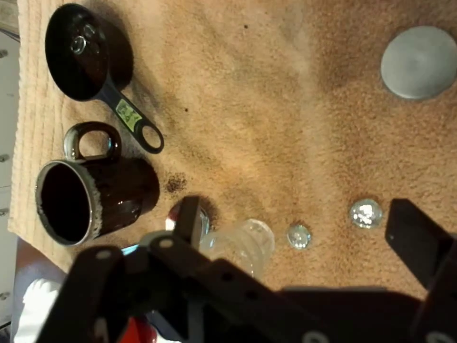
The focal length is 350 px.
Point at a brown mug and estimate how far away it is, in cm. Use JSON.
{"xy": [97, 191], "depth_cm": 28.3}
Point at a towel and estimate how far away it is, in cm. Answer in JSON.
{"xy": [294, 139], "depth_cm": 26.9}
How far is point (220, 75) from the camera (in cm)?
29.2
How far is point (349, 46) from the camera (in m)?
0.237
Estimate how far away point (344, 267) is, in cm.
26.5
